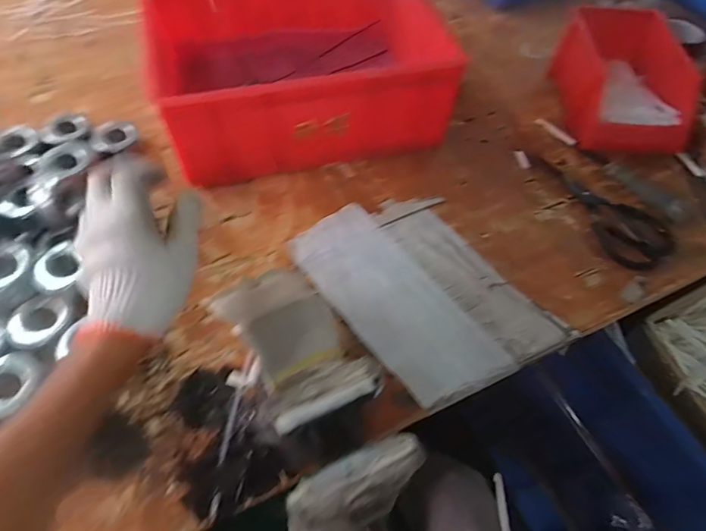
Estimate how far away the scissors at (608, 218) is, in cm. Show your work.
Opposite edges: (529, 166), (675, 242)
True size across the view ≈ 23.5 cm
Size in pixels = √((675 - 529)² + (242 - 166)²) = 165 px
Focal length ≈ 460 px
Depth = focal length × true size / size in pixels = 460 × 23.5 / 165 = 65.5 cm
